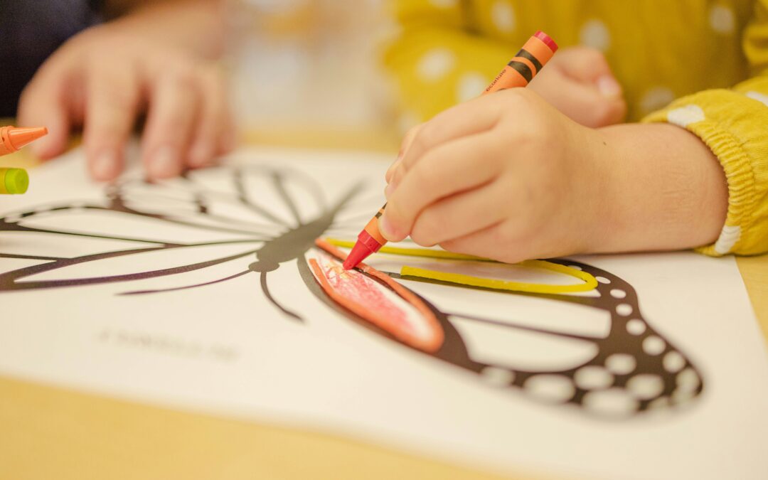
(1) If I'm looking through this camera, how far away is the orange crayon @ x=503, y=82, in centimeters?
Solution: Roughly 20.5 centimeters from the viewpoint.
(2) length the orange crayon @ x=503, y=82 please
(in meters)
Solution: I'd put the orange crayon @ x=503, y=82 at 0.085 meters.
